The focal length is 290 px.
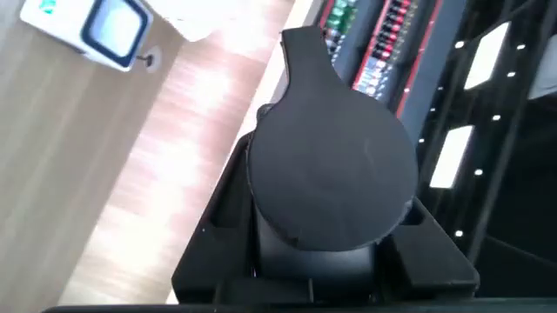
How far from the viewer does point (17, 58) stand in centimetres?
31.3

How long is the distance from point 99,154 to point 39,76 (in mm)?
202

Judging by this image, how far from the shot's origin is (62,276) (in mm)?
556

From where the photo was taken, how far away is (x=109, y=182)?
1.911 ft

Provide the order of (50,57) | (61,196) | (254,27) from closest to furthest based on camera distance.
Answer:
(50,57), (61,196), (254,27)

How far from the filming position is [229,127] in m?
0.61

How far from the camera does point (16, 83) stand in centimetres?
32.3

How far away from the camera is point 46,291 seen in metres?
0.53

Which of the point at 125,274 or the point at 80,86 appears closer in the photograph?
the point at 80,86

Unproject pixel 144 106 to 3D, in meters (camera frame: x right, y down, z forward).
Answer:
(-0.279, -0.103, 0.592)

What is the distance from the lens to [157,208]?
1.883 ft

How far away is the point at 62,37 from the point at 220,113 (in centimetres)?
32.9

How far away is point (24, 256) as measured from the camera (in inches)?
17.63

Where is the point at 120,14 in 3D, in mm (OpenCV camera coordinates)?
(-194, -175, 346)

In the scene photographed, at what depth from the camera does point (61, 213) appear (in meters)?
0.49

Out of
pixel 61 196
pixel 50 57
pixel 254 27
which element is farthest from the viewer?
pixel 254 27

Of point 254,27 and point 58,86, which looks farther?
point 254,27

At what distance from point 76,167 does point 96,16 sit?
0.28m

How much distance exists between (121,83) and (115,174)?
204 millimetres

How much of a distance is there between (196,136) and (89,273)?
13.46 inches

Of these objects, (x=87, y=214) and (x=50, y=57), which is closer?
(x=50, y=57)

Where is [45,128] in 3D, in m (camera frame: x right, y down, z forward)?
(-0.320, -0.038, 0.386)

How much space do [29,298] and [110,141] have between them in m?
0.31
